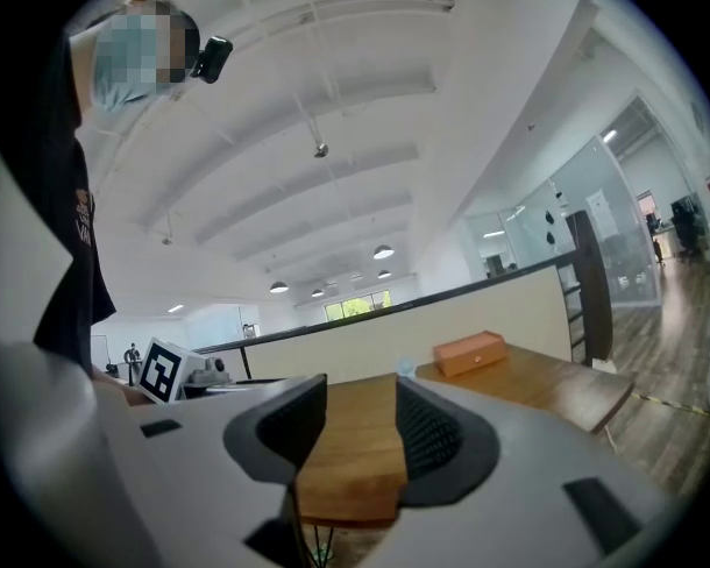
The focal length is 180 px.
Q: Answer this for the image: the surface at (x=469, y=369) closer to the camera than the surface at (x=304, y=354)?
A: Yes
Q: Who is nearer to the camera, the surface at (x=445, y=218) or the surface at (x=318, y=306)?
A: The surface at (x=445, y=218)
Q: From where this photo was taken, how far away is the surface at (x=297, y=243)? (Unit: metres)
A: 4.8 m
Q: Let me check the distance from the surface at (x=469, y=369) to the surface at (x=510, y=201). (Unit: metres)
A: 4.5 m
Q: depth of the surface at (x=335, y=226)
(Unit: metres)
A: 4.6 m
Q: how far away is the surface at (x=510, y=201) from the camera in this shot
(Unit: metres)
A: 3.0 m
